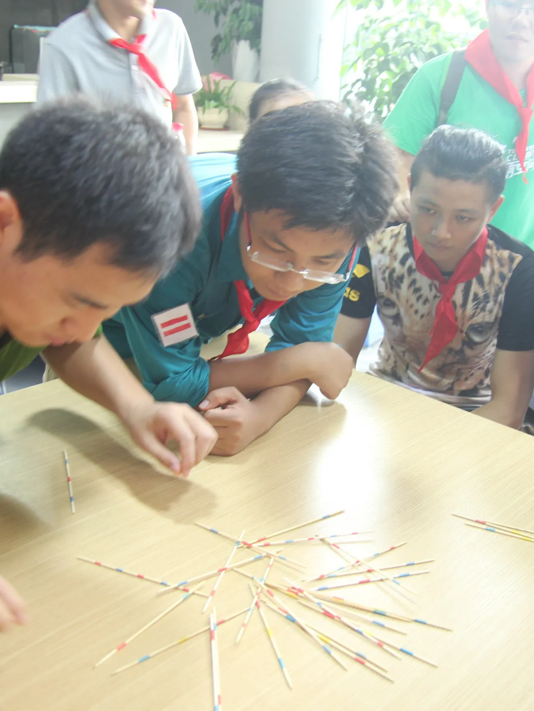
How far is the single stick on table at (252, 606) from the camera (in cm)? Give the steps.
Opposite edges: (271, 557), (235, 643)
Actual span ≈ 11.8 cm
Span in pixels = √((271 − 235)² + (643 − 557)²) = 93 px
Focal length ≈ 720 px
Depth = focal length × actual span ÷ span in pixels = 720 × 11.8 ÷ 93 = 91.4 cm
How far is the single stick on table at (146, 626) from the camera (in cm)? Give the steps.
Opposite edges: (95, 666), (192, 591)
Actual span ≈ 14.4 cm
Span in pixels = √((192 − 95)² + (666 − 591)²) = 123 px
Depth = focal length × actual span ÷ span in pixels = 720 × 14.4 ÷ 123 = 84.3 cm
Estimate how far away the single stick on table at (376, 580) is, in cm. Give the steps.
Opposite edges: (313, 589), (428, 571)
Actual span ≈ 15.6 cm
Span in pixels = √((428 − 313)² + (589 − 571)²) = 116 px
Depth = focal length × actual span ÷ span in pixels = 720 × 15.6 ÷ 116 = 96.8 cm
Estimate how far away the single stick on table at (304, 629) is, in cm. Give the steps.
Opposite edges: (260, 590), (346, 669)
Actual span ≈ 14.3 cm
Span in pixels = √((346 − 260)² + (669 − 590)²) = 117 px
Depth = focal length × actual span ÷ span in pixels = 720 × 14.3 ÷ 117 = 88.0 cm
